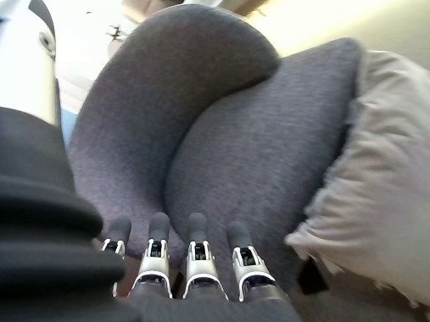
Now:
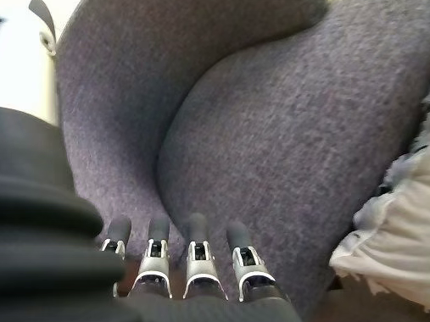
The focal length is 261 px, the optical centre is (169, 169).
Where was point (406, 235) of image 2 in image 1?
[335, 215]
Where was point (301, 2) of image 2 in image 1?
[258, 62]
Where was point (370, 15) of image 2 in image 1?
[302, 68]
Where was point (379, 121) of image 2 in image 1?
[311, 138]
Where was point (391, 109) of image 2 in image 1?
[319, 130]
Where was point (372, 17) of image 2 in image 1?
[304, 69]
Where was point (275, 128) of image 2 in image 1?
[245, 150]
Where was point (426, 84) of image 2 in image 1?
[342, 111]
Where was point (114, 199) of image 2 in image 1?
[128, 214]
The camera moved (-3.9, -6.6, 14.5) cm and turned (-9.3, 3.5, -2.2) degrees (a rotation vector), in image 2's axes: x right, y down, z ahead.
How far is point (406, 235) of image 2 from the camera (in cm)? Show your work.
In image 1: (335, 215)
Lens distortion: too large to triangulate
Depth ≈ 32.5 cm
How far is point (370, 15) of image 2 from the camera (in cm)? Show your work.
In image 1: (302, 68)
Lens distortion: too large to triangulate
Depth ≈ 39.3 cm
